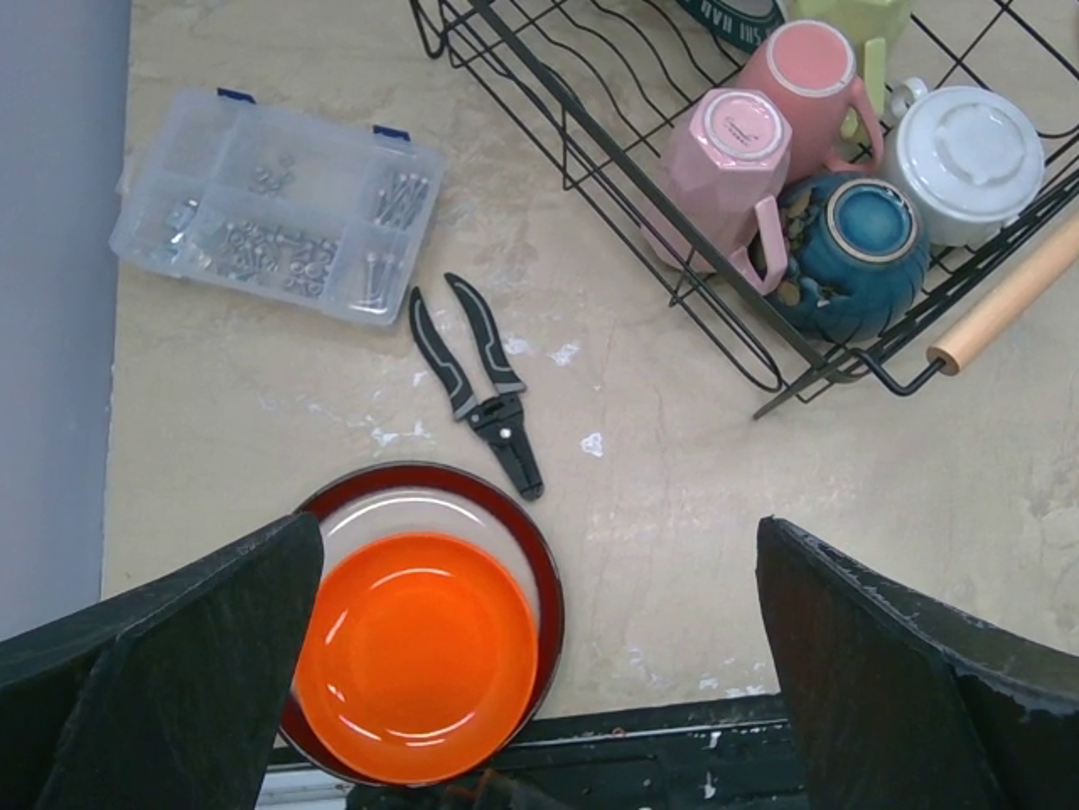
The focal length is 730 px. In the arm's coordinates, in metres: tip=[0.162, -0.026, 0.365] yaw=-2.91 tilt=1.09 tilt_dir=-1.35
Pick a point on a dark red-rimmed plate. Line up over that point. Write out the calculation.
Dark red-rimmed plate: at (543, 566)
Where the gripper would land: (540, 574)
Gap right in the picture ≈ 0.002 m
Gap up in the picture ≈ 0.006 m
Picture right, in the arm's axes = (cos(yaw), sin(yaw)) = (cos(-2.91), sin(-2.91)) = (-0.973, -0.230)
Picture up, in the arm's axes = (-sin(yaw), cos(yaw)) = (0.230, -0.973)
Move = gap right × picture right + gap up × picture up = 0.002 × (-0.973, -0.230) + 0.006 × (0.230, -0.973) = (-0.001, -0.006) m
Target = tip + move = (0.162, -0.026) + (-0.001, -0.006) = (0.161, -0.032) m
Length of the move = √((-0.001)² + (-0.006)²) = 0.006 m
Lined up before the move (within 0.02 m)? 0.006 < 0.02, so yes
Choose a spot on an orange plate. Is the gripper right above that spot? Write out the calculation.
Orange plate: at (413, 658)
Where the gripper would land: (540, 574)
Gap right in the picture ≈ -0.081 m
Gap up in the picture ≈ -0.054 m
Picture right, in the arm's axes = (cos(yaw), sin(yaw)) = (cos(-2.91), sin(-2.91)) = (-0.973, -0.230)
Picture up, in the arm's axes = (-sin(yaw), cos(yaw)) = (0.230, -0.973)
Move = gap right × picture right + gap up × picture up = -0.081 × (-0.973, -0.230) + (-0.054) × (0.230, -0.973) = (0.066, 0.071) m
Target = tip + move = (0.162, -0.026) + (0.066, 0.071) = (0.228, 0.045) m
Length of the move = √(0.066² + 0.071²) = 0.097 m
Lined up (within 0.02 m)? 0.097 ≥ 0.02, so no
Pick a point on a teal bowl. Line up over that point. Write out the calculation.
Teal bowl: at (860, 237)
Where the gripper would land: (540, 574)
Gap right in the picture ≈ 0.202 m
Gap up in the picture ≈ 0.210 m
Picture right, in the arm's axes = (cos(yaw), sin(yaw)) = (cos(-2.91), sin(-2.91)) = (-0.973, -0.230)
Picture up, in the arm's axes = (-sin(yaw), cos(yaw)) = (0.230, -0.973)
Move = gap right × picture right + gap up × picture up = 0.202 × (-0.973, -0.230) + 0.210 × (0.230, -0.973) = (-0.148, -0.251) m
Target = tip + move = (0.162, -0.026) + (-0.148, -0.251) = (0.014, -0.277) m
Length of the move = √((-0.148)² + (-0.251)²) = 0.291 m
Lined up before the move (within 0.02 m)? 0.291 ≥ 0.02, so no
